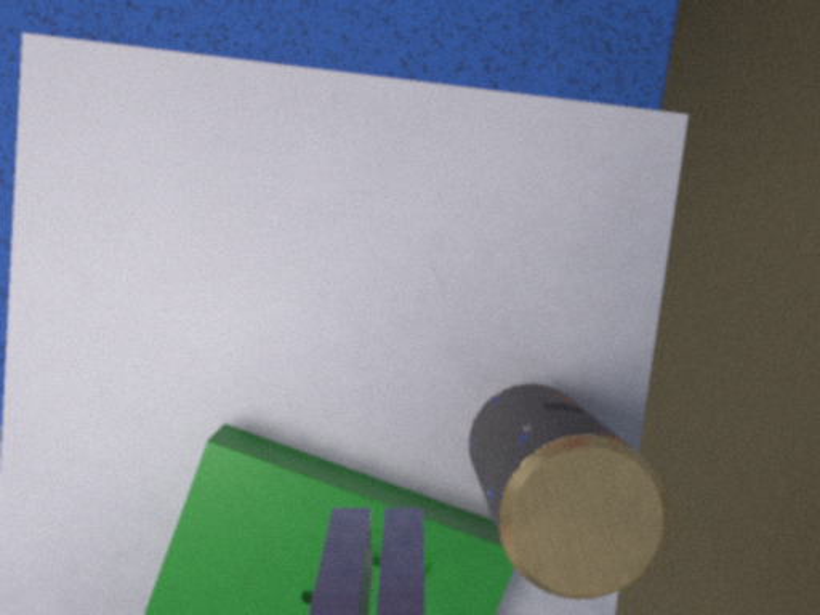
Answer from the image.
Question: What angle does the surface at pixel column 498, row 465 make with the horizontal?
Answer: 90°.

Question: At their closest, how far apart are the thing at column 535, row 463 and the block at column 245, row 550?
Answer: 17mm.

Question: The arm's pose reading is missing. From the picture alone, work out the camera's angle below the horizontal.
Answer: 85°.

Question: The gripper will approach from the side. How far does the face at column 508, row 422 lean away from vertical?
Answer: 0°.

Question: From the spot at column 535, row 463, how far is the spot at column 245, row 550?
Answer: 178mm.

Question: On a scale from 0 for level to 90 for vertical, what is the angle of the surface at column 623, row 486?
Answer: 0°.

